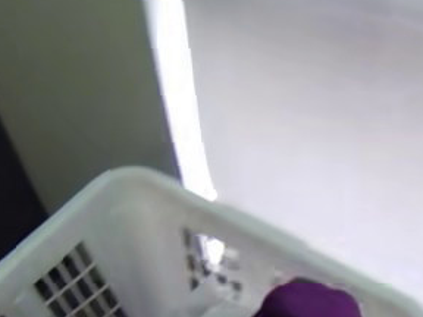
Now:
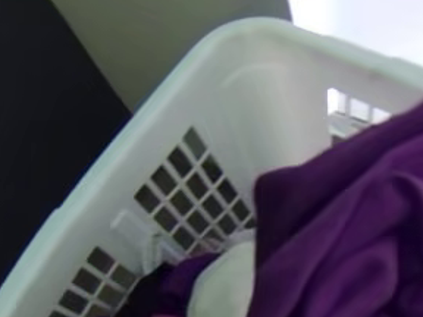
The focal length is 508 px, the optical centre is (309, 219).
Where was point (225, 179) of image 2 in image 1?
[108, 288]
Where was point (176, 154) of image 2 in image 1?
[68, 260]
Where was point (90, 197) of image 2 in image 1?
[1, 277]
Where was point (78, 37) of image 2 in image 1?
[24, 164]
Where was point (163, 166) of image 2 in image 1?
[57, 267]
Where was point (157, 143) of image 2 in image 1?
[55, 248]
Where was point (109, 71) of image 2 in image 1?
[47, 199]
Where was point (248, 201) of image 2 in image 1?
[128, 311]
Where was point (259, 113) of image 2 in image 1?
[136, 239]
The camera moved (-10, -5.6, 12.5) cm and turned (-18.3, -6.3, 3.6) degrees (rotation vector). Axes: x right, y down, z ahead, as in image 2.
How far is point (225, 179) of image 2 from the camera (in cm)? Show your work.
Same point in image 1: (108, 288)
Lens distortion: too large to triangulate
Depth ≈ 48.2 cm
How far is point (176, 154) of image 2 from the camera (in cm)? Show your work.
Same point in image 1: (68, 260)
Lens distortion: too large to triangulate
Depth ≈ 41.2 cm
